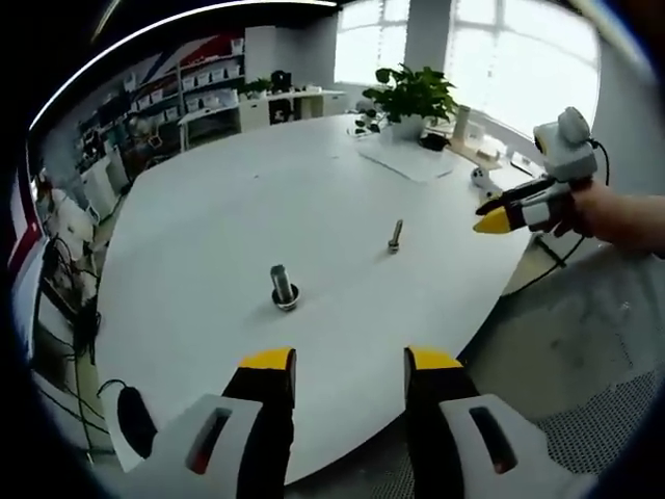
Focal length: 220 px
How much is the distance from the white bench at pixel (239, 208) to point (444, 164)?
(A) 26 centimetres
(B) 42 centimetres
(C) 17 centimetres
(D) 67 centimetres

(D) 67 centimetres

Of point (245, 370) and the white bench at pixel (239, 208), which has the smaller depth?
(A) point (245, 370)
(B) the white bench at pixel (239, 208)

(A) point (245, 370)

Where along the depth axis is point (444, 164), counting from the camera?
(A) 69 centimetres
(B) 140 centimetres
(C) 285 centimetres
(D) 581 centimetres

(A) 69 centimetres

Let me know the depth of point (334, 345).
(A) 41 centimetres
(B) 25 centimetres

(B) 25 centimetres

Can you tell how far point (367, 317) is from the camera?
(A) 28 centimetres
(B) 16 centimetres

(A) 28 centimetres

Which would the camera see as farther away: point (455, 242) or point (342, 300)?
(A) point (455, 242)
(B) point (342, 300)

(A) point (455, 242)

